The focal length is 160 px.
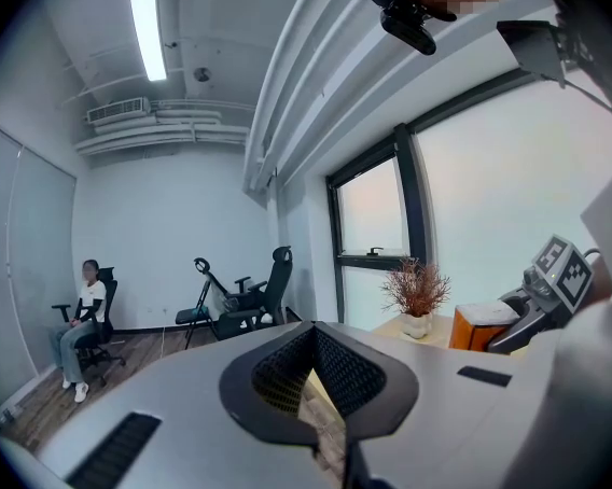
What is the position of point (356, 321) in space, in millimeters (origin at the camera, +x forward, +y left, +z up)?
(1601, -528, -825)

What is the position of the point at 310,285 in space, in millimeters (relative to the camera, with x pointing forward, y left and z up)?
(1684, -50, -438)

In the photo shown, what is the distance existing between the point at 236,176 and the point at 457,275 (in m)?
2.784

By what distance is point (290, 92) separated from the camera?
4.676 ft

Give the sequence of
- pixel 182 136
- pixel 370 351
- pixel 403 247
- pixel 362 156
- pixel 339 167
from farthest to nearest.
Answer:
1. pixel 182 136
2. pixel 339 167
3. pixel 362 156
4. pixel 403 247
5. pixel 370 351

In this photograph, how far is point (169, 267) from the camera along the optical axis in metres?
1.875

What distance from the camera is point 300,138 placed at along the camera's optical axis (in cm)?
130.5

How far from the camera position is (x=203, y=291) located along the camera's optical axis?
174.2 centimetres

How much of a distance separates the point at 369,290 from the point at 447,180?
107.0cm

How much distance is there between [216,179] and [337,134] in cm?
194.7

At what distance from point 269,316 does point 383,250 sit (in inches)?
44.96

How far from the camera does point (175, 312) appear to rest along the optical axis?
188.7 centimetres

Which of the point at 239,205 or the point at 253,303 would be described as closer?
the point at 253,303

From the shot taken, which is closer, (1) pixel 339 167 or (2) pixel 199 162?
(1) pixel 339 167

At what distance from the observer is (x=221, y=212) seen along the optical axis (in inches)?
86.78

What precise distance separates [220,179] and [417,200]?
97.57 inches

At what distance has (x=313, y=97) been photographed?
2.589 ft

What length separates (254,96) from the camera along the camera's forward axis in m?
1.748

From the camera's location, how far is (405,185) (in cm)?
88.0

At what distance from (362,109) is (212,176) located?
2.212m

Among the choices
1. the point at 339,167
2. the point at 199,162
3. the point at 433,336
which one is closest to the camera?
the point at 433,336

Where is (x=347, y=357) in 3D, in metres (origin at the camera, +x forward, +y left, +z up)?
(0.071, -0.020, -0.057)

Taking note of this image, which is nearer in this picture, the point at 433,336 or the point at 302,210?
the point at 433,336
